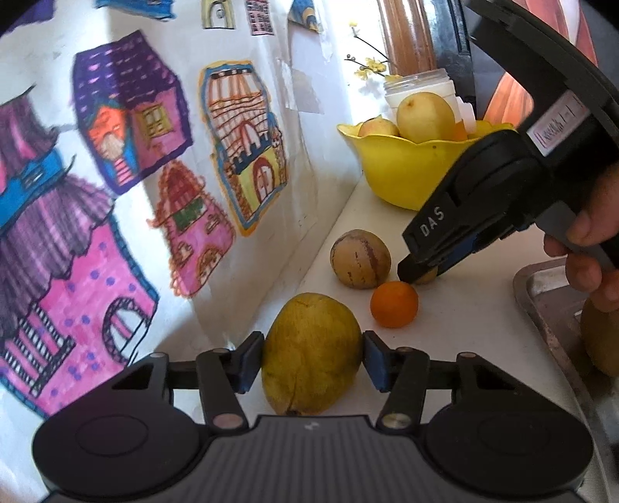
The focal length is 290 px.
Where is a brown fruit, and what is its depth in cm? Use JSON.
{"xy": [359, 257], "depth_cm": 21.7}
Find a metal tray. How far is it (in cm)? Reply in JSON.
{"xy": [551, 303], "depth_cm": 16.8}
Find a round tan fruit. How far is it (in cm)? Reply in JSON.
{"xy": [424, 116], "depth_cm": 21.2}
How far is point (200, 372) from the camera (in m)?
0.082
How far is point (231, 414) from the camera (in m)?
0.063
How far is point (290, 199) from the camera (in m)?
0.224
